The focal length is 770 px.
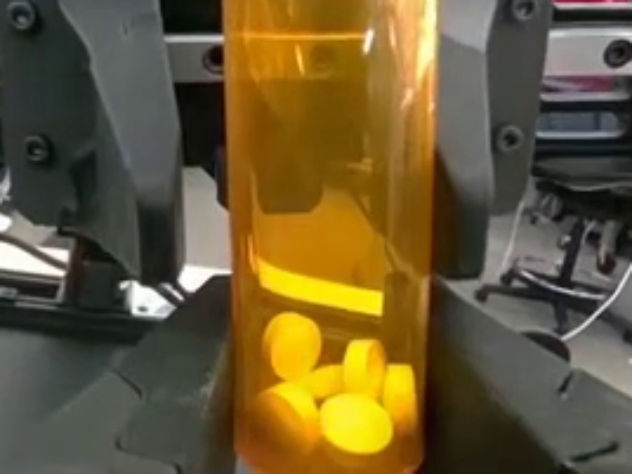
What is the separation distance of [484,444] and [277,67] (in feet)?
0.140

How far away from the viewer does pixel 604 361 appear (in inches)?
124.25

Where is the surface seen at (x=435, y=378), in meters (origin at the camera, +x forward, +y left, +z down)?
(0.088, -0.013, 0.016)

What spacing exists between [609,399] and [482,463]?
1.4 centimetres

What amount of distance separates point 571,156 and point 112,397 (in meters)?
0.135

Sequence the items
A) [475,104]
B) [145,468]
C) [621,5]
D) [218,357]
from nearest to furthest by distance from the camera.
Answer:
[145,468]
[218,357]
[475,104]
[621,5]

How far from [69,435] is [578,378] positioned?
0.047 meters

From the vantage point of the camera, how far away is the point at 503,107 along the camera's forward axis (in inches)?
5.66

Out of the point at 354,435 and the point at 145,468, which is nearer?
the point at 145,468

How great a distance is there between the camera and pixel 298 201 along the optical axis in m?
0.083

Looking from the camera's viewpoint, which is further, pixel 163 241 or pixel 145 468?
pixel 163 241

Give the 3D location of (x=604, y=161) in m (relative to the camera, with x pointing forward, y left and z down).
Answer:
(0.175, -0.063, -0.017)

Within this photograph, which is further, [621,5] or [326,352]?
[621,5]

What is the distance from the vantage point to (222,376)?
0.078 meters

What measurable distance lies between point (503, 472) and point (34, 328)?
61.6cm

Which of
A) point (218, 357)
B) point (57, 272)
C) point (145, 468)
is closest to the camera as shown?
point (145, 468)

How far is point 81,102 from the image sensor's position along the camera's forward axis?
0.434 feet

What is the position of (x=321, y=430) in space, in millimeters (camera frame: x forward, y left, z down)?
(85, 0, 21)

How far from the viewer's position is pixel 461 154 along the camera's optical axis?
91mm

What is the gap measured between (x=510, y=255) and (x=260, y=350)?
384.2 cm

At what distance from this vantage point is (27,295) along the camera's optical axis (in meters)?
0.660

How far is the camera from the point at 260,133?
8.3 centimetres

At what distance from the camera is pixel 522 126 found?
146 millimetres
